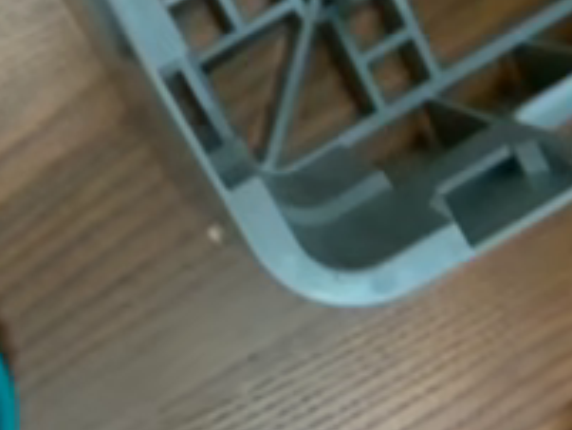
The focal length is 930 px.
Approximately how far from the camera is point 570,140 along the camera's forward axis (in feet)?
0.706

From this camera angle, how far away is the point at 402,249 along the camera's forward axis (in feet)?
0.677

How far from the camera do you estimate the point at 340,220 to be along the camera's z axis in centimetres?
23.5

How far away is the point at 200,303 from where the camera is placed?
11.95 inches

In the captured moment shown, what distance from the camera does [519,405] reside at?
0.337 metres

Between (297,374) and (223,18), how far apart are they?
4.76 inches

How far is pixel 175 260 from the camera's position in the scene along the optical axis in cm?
29.9

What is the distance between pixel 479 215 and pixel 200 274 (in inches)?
4.46

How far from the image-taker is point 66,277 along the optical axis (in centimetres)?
29.1

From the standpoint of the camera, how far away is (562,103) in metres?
0.239

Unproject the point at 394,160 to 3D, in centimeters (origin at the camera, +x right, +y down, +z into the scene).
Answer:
(3.1, -1.6, 28.7)

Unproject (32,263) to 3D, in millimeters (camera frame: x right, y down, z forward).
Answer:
(-81, 15, 288)

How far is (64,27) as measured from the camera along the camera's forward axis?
10.84 inches

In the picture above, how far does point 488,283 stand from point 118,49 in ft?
0.506

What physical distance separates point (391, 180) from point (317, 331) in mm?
70

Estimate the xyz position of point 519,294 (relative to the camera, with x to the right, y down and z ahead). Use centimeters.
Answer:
(7.8, 2.8, 32.8)
